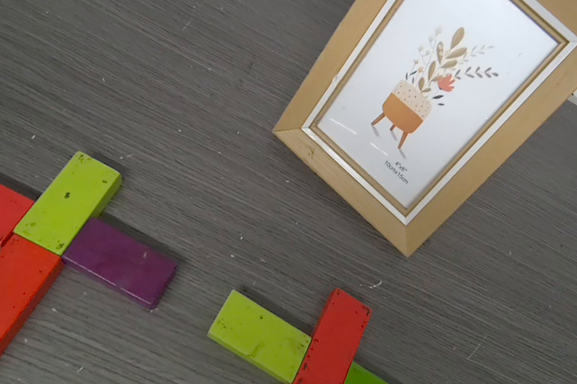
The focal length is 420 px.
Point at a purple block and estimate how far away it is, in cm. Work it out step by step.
Position in the image: (103, 252)
Opposite edges: (75, 238), (166, 287)
Span in the image = sqrt((166 - 75)**2 + (287 - 238)**2) = 103 px
Real span ~ 6.0 cm
Distance = focal length * real span / span in the image = 420 * 6.0 / 103 = 24.5 cm
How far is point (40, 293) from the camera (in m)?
0.239
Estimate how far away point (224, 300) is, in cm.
27.5
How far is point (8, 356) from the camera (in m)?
0.229
